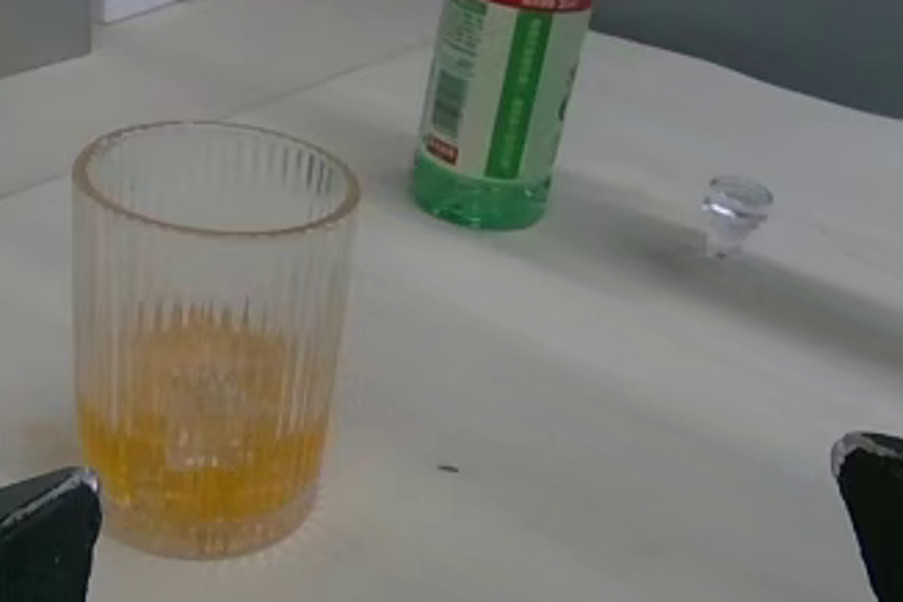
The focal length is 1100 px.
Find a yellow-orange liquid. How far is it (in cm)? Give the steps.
Position in the image: (208, 443)
Edge pixels: (81, 440), (324, 440)
Size in the image = 324 - 81 = 243 px
True size: about 6.5 cm
Distance = focal length * true size / size in the image = 1100 * 6.5 / 243 = 29.4 cm
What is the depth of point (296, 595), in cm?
29.2
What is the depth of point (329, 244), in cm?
26.1
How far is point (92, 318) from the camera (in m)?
0.268
